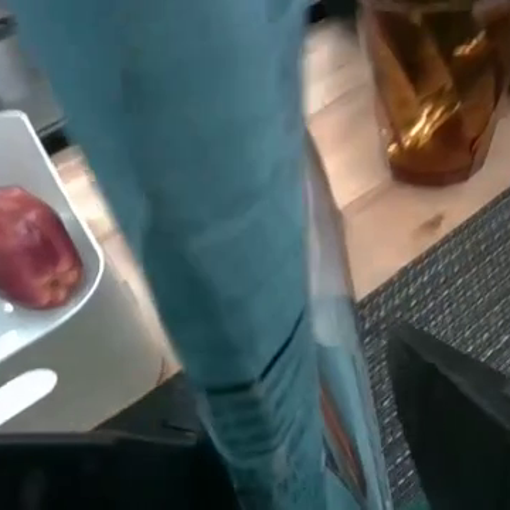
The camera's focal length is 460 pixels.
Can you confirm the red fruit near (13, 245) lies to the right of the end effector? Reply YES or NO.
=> NO
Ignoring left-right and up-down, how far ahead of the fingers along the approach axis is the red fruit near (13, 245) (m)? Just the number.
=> 0.133
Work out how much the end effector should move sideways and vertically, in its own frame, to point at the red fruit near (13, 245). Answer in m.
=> 0.154 left, then 0.021 down
